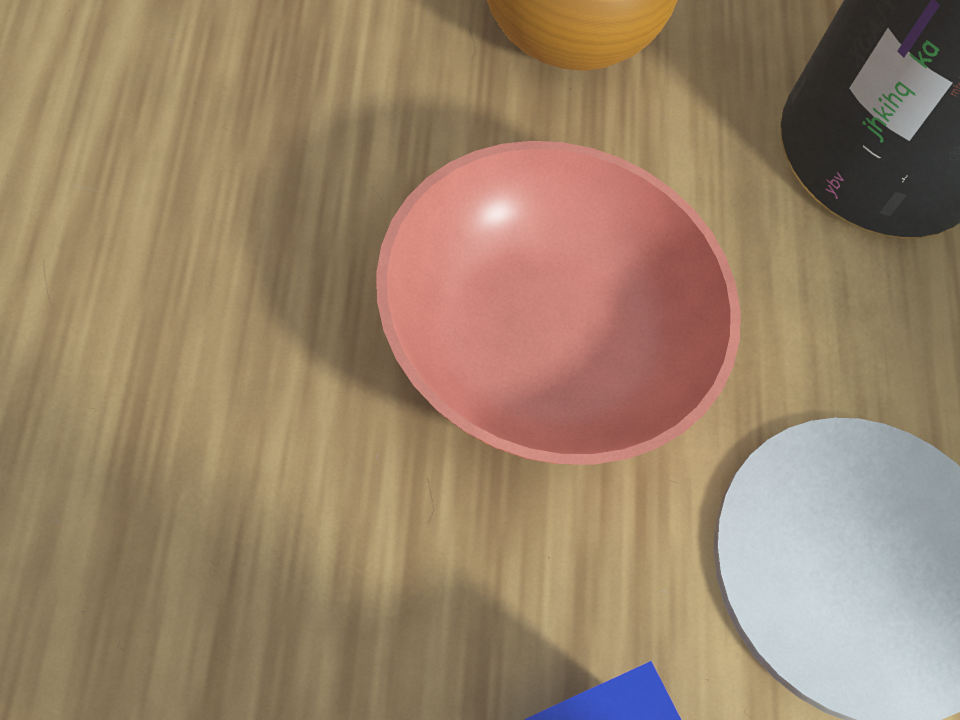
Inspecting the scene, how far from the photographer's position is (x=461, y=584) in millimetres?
354

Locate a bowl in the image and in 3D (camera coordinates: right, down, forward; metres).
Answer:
[558,302], at (0.024, -0.018, 0.396)

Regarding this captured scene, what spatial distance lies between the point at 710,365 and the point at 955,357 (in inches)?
3.78

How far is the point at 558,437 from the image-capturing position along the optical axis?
0.369m

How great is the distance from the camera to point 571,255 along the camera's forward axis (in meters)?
0.404

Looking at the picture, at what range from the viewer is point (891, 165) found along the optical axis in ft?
1.307

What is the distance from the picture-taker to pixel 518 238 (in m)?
0.402

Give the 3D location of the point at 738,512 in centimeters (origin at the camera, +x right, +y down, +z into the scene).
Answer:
(7.5, 4.4, 37.3)

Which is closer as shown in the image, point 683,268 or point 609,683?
point 609,683

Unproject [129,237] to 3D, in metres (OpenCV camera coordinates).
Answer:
(-0.106, -0.037, 0.388)

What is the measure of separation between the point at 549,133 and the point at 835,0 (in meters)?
0.133

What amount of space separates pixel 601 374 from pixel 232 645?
13.3cm

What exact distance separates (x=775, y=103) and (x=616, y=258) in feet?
0.321

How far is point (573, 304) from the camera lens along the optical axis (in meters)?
0.396

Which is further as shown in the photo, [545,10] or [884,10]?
[545,10]

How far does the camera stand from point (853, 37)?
386 mm

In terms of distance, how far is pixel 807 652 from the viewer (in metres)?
0.357

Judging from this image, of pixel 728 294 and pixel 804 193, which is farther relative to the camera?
pixel 804 193
